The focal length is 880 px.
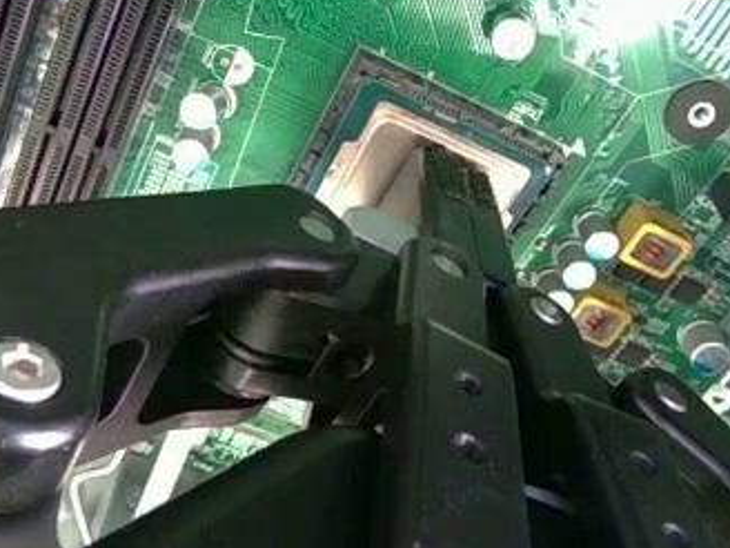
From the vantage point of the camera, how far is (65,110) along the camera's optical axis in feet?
0.49

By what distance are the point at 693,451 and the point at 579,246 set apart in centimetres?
6.2

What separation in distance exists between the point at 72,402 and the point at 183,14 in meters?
0.09

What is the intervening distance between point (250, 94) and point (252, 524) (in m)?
0.10

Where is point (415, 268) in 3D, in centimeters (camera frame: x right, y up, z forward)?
(0.7, 0.1, 11.5)

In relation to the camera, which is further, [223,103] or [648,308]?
[648,308]

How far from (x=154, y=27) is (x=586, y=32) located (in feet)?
0.23

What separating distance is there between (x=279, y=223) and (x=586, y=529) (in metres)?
0.05

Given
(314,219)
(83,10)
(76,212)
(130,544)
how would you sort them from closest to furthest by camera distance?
1. (130,544)
2. (76,212)
3. (314,219)
4. (83,10)

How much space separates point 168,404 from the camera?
0.351 ft

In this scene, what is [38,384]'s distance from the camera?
7.2 centimetres

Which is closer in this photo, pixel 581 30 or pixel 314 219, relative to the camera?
pixel 314 219

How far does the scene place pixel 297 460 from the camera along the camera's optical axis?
0.08 metres

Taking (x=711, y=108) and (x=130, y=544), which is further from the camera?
(x=711, y=108)

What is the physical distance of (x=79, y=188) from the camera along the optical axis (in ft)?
0.52

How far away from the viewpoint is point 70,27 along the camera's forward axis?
144mm

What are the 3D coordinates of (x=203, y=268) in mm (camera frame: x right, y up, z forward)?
(-18, 1, 96)

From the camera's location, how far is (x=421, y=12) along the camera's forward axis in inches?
5.71

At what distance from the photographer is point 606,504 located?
0.09m

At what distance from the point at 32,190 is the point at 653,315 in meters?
0.12

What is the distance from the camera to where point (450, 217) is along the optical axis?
0.454 ft

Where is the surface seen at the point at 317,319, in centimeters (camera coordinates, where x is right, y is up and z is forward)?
(-0.6, -0.6, 10.9)

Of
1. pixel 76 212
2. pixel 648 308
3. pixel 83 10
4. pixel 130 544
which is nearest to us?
pixel 130 544
